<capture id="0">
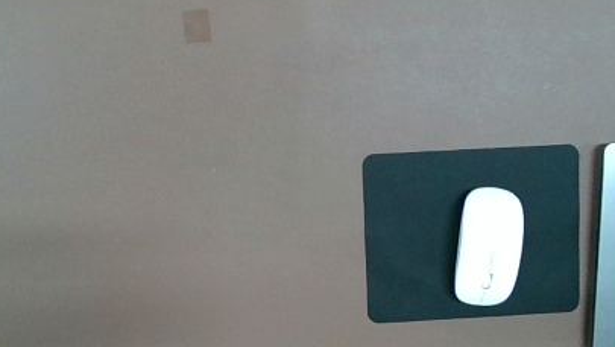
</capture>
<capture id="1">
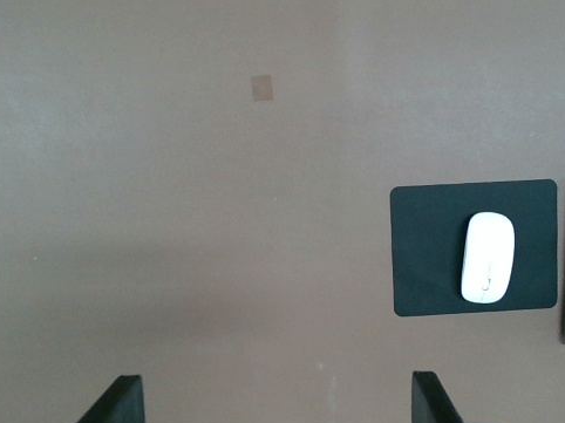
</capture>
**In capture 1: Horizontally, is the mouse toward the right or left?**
right

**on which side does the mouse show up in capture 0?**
right

